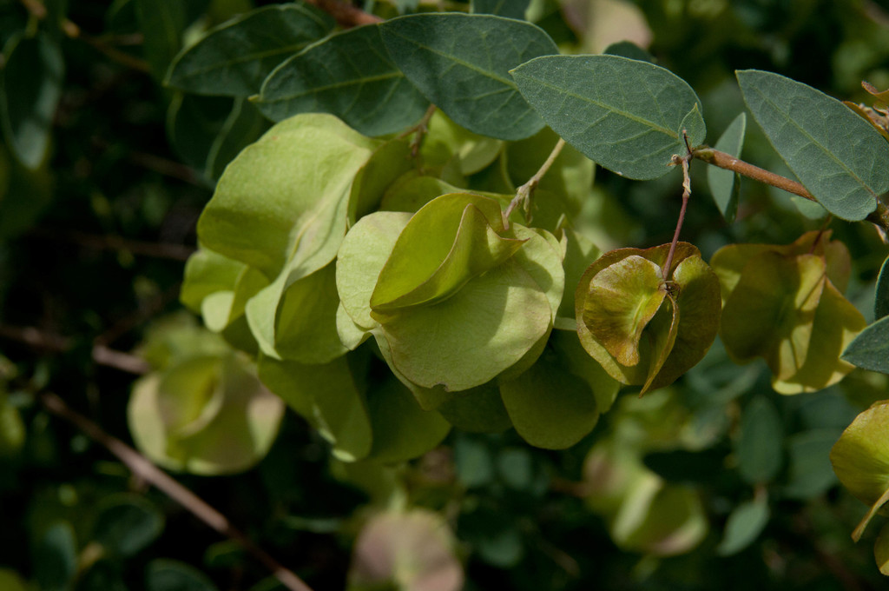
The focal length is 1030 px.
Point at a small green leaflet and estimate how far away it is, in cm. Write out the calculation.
Position in the image: (614, 109)
Edges: (512, 70), (702, 142)
Apparent size = √((702 − 512)² + (142 − 70)²) = 203 px
Real size ≈ 3.6 cm
Distance from the camera = focal length × real size ÷ apparent size = 1030 × 3.6 ÷ 203 = 18.3 cm
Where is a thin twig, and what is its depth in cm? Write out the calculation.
Position in the image: (683, 202)
Edges: (666, 281), (683, 129)
Apparent size = √((683 − 666)² + (281 − 129)²) = 153 px
Real size ≈ 2.6 cm
Distance from the camera = focal length × real size ÷ apparent size = 1030 × 2.6 ÷ 153 = 17.5 cm
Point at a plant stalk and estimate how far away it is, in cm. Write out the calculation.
Position in the image: (531, 184)
Edges: (503, 226), (563, 140)
Apparent size = √((563 − 503)² + (226 − 140)²) = 105 px
Real size ≈ 1.9 cm
Distance from the camera = focal length × real size ÷ apparent size = 1030 × 1.9 ÷ 105 = 18.6 cm
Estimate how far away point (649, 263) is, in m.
0.172
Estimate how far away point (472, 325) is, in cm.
17.4
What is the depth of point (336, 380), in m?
0.202
